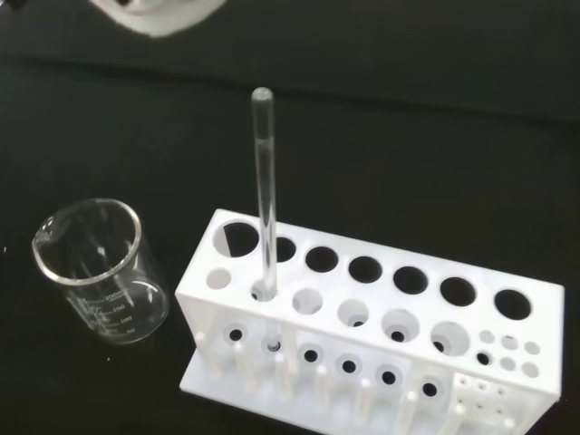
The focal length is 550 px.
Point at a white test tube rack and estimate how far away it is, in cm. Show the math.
Location: (381, 336)
Endpoints: (176, 299), (561, 386)
Apparent span = sqrt((561 - 176)^2 + (386 - 299)^2) = 395 px
Real span ≈ 22.7 cm
Depth = focal length * real span / apparent span = 550 * 22.7 / 395 = 31.6 cm
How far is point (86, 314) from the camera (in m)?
0.385
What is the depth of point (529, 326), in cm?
31.9
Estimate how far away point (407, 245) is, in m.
0.460
